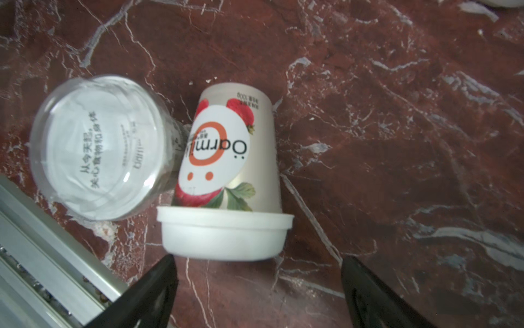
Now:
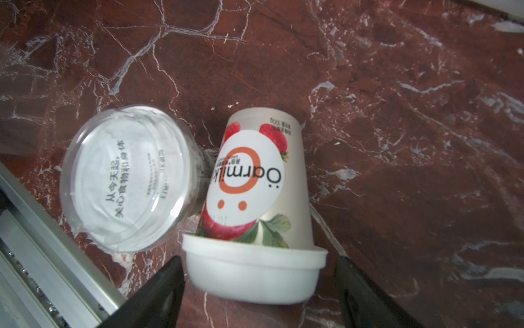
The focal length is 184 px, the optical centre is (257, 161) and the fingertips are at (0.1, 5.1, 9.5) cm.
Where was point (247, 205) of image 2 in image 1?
[214, 175]
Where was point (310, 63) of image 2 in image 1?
[288, 38]
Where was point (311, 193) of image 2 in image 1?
[286, 165]
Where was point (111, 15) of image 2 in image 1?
out of view
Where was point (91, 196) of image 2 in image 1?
[64, 168]
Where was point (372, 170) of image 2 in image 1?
[343, 144]
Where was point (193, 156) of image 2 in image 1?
[168, 128]
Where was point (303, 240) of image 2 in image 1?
[268, 205]
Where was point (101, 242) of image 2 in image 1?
[77, 210]
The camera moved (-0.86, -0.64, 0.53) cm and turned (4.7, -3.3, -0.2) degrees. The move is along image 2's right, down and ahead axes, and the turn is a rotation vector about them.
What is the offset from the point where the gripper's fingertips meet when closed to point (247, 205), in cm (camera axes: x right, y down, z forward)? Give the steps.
In image 1: (214, 175)
Lens distortion: small, but non-square pixels can throw off triangulation
Depth by eye ≈ 8.0 cm
Right of the camera = (x − centre x) × depth ÷ focal length = (247 − 257) × 8.0 ÷ 184 = -0.4 cm
Down from the camera = (y − centre y) × depth ÷ focal length = (205 − 161) × 8.0 ÷ 184 = 1.9 cm
From the fingertips = (right, down, depth) − fingertips = (-0.4, 1.9, 8.0) − (0.1, 5.1, 9.5) = (-0.5, -3.2, -1.5) cm
Would the fingertips close on that exact spot? no
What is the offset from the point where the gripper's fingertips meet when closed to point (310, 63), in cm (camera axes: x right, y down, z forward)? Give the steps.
In image 1: (288, 38)
Lens distortion: small
With the camera's turn undone = (288, 38) rotated by (-4.7, 3.3, 0.2) degrees = (298, 58)
Shift in x = 298 − 310 = -12 px
Pixels from centre = 298 − 257 = 41 px
Depth = (focal length × move right − pixels from centre × move ahead) ÷ shift = (184 × (-0.86) − 41 × 0.53) ÷ (-12) = (-158.24 − 21.73) ÷ (-12) = -179.97 ÷ (-12) = 15.0 cm
Right of the camera ≈ 4.3 cm
Down from the camera ≈ -7.4 cm
From the fingertips = (right, down, depth) − fingertips = (4.3, -7.4, 15.0) − (0.1, 5.1, 9.5) = (4.2, -12.5, 5.5) cm
Would the fingertips close on that exact spot? no
